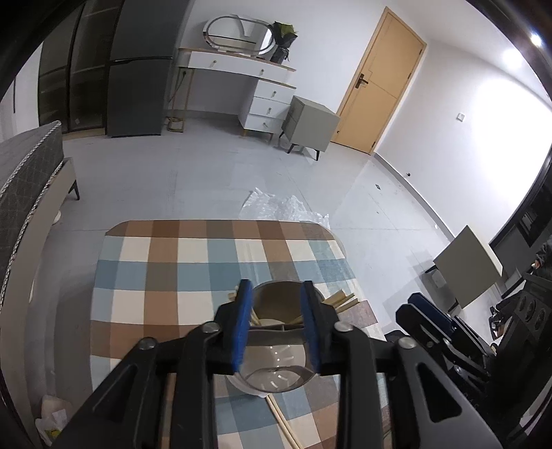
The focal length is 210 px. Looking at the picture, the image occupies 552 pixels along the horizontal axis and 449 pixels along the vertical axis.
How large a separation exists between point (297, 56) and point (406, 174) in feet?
6.636

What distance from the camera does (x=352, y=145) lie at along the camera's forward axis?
8.782 feet

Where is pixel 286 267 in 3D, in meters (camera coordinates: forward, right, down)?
(0.461, 0.024, 0.069)

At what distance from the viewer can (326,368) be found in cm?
6.6

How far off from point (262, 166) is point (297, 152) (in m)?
0.568

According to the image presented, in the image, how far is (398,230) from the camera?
4.985 feet

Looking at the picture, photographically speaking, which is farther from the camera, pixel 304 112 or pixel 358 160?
pixel 358 160

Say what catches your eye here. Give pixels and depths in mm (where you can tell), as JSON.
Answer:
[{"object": "loose chopsticks", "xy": [282, 419]}, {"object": "grey cup", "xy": [276, 340], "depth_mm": 222}, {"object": "checked table", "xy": [165, 276], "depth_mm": 352}]

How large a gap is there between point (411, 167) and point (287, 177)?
2.000 metres

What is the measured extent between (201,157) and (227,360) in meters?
1.465

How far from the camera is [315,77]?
5.821ft

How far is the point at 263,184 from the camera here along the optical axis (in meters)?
1.314

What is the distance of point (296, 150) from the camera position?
189.6 cm

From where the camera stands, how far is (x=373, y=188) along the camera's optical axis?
75.71 inches

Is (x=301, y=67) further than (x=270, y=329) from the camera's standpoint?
Yes

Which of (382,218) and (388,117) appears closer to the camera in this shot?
(382,218)

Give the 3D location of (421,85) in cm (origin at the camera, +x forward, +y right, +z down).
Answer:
(184.3, 201.5, -206.5)

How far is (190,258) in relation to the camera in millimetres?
398
